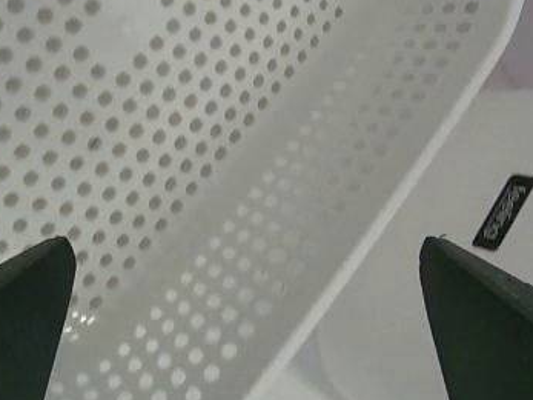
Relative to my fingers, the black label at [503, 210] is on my right.
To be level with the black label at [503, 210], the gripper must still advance 10 cm.
